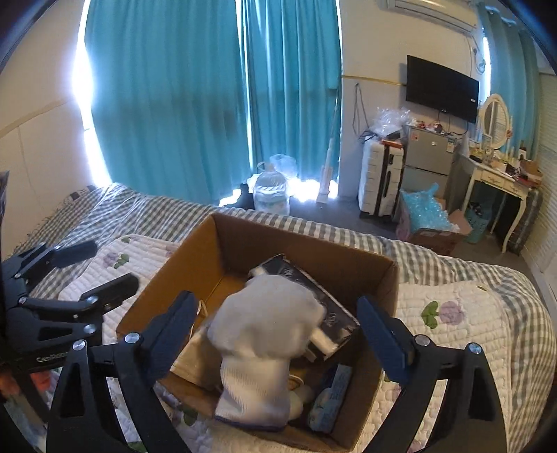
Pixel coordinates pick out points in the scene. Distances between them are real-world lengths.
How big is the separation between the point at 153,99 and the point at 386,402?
4.998 feet

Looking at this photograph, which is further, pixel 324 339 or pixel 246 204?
pixel 246 204

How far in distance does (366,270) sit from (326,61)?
2.054 m

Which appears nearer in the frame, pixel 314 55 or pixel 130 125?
pixel 130 125

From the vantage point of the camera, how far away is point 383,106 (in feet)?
4.720

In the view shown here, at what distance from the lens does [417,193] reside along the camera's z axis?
1.196m

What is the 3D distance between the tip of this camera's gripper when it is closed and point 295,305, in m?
0.022

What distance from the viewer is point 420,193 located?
117.3cm

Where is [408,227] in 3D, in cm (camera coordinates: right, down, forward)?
(83.8, -4.2, 119.6)

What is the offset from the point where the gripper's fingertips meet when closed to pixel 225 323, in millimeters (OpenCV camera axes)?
(-39, 28, 13)

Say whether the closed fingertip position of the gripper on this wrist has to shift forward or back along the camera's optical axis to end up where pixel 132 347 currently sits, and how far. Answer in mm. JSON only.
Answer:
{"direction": "back", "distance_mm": 72}

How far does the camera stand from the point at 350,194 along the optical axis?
202.8cm

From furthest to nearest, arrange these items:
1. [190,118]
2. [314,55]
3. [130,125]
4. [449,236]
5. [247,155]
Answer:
[247,155] > [314,55] > [190,118] > [449,236] > [130,125]

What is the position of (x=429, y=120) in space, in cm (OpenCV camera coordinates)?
(130.5, -97.3, 130.7)

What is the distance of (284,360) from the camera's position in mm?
138

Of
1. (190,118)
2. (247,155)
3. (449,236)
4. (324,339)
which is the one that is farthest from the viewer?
(247,155)

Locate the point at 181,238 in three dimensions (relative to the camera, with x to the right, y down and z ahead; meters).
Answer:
(-0.197, 0.009, 0.408)

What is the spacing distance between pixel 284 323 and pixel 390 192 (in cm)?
164.0

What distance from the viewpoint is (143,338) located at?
65 mm

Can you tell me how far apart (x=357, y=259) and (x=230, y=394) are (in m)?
0.172

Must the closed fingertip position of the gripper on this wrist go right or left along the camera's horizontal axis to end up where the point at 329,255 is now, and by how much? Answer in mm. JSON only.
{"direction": "right", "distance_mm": 55}

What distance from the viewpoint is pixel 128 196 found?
2.004 feet

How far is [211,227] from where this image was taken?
0.259 metres

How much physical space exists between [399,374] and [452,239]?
143.4cm

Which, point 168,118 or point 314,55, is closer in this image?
point 168,118

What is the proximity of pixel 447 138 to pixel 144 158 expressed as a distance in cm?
205.1

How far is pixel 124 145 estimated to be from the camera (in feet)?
2.857
